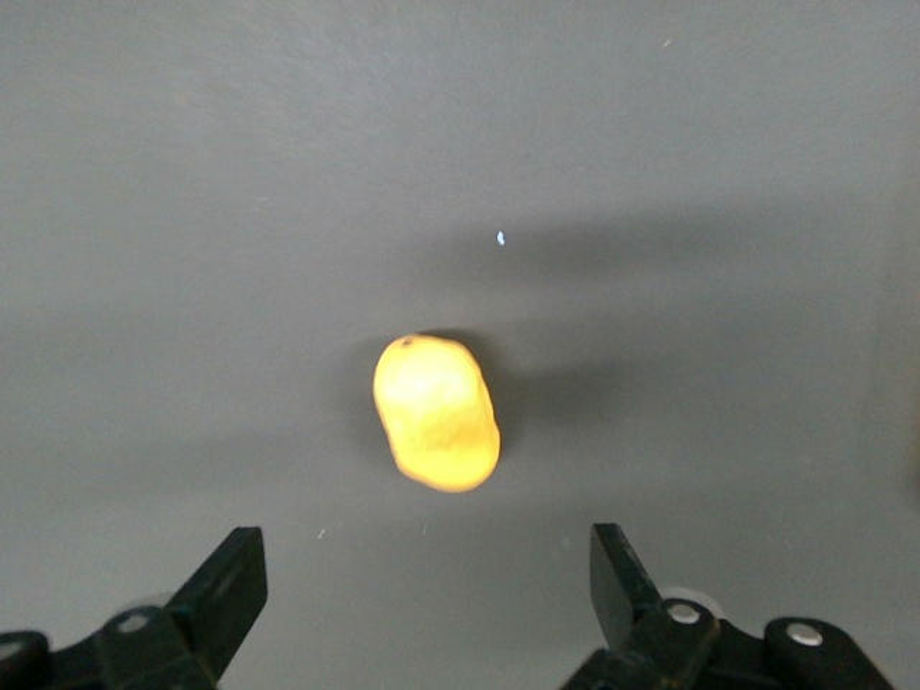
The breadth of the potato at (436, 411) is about 5.7 centimetres.
